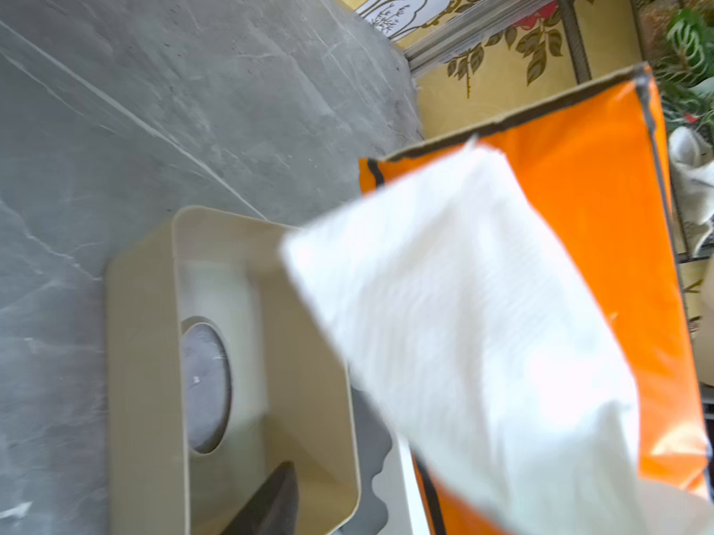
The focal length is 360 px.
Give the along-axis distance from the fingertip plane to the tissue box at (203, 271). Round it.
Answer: ~19 centimetres.
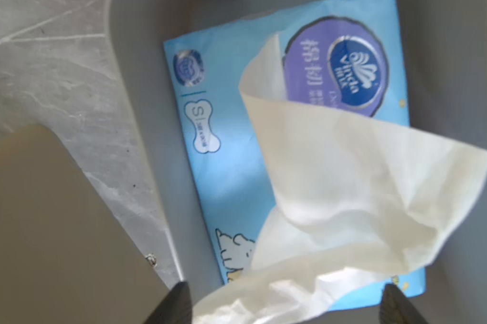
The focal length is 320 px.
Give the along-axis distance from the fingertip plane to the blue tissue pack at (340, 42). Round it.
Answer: ~6 centimetres.
